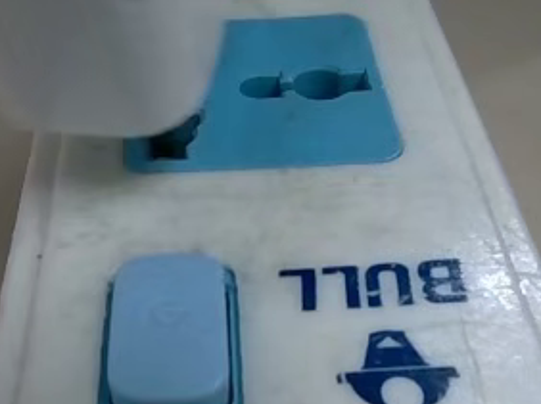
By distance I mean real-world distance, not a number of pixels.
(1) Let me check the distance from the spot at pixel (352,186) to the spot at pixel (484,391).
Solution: 2.7 centimeters
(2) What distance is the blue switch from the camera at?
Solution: 6.6 centimeters
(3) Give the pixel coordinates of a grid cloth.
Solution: I'd need a view that shows the grid cloth, and this one doesn't.
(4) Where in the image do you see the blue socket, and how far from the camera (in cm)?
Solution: (309,106), 9.5 centimeters
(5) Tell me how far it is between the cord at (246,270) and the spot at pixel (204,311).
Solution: I can't see the cord here.
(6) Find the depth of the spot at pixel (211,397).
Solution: 6.3 centimeters
